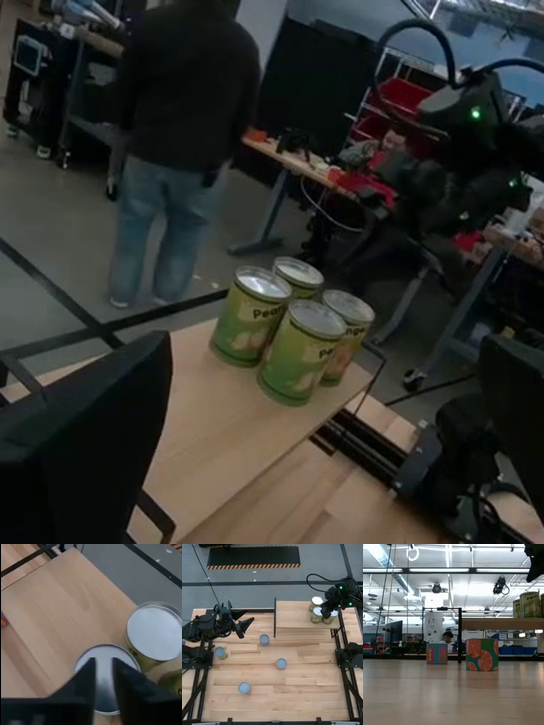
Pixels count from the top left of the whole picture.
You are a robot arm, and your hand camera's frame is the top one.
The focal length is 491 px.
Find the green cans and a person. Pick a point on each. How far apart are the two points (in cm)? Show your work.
Green cans: at (292, 328), depth ≈ 50.8 cm
Person: at (176, 138), depth ≈ 188.9 cm
Difference across the image ≈ 73.9 cm
Depth difference = 188.9 - 50.8 = 138.1 cm
Total distance = √(difference across the image² + depth difference²) = √(73.9² + 138.1²) = 156.6 cm
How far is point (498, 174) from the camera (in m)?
0.480
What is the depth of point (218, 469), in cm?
41.9
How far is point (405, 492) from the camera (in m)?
0.681
